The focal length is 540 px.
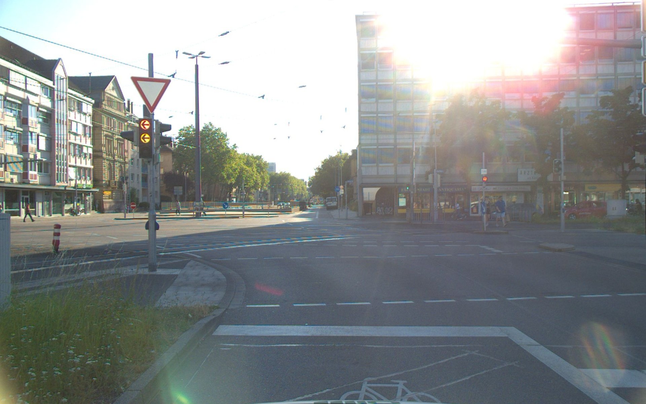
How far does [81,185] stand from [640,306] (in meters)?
77.6

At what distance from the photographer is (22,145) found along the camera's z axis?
62.7 m

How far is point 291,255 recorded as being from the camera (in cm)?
1546

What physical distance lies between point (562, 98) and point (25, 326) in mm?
56577

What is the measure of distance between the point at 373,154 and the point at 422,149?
10.5 meters

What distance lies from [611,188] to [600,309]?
5004 centimetres

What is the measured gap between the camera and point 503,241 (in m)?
19.6

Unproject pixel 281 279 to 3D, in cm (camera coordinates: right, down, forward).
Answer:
(-91, 150, 1054)

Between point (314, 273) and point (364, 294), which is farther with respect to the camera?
point (314, 273)

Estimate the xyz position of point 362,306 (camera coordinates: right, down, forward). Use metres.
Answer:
(0.49, 1.49, 7.87)

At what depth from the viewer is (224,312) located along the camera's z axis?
7.30m

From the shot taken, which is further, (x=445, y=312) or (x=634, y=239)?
(x=634, y=239)

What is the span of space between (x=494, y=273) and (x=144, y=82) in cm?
837

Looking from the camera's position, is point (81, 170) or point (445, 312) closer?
point (445, 312)

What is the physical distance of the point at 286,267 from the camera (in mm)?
12676

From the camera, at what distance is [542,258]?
47.6ft

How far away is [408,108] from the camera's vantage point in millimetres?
55080

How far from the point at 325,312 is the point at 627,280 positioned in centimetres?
661

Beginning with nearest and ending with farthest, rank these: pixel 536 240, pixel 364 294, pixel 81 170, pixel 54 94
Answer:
pixel 364 294 → pixel 536 240 → pixel 54 94 → pixel 81 170

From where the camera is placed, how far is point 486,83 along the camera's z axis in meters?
54.5

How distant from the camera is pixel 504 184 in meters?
52.8

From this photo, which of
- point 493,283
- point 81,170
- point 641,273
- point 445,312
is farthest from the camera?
point 81,170

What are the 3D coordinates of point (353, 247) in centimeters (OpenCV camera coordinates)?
(84, 154, 1802)
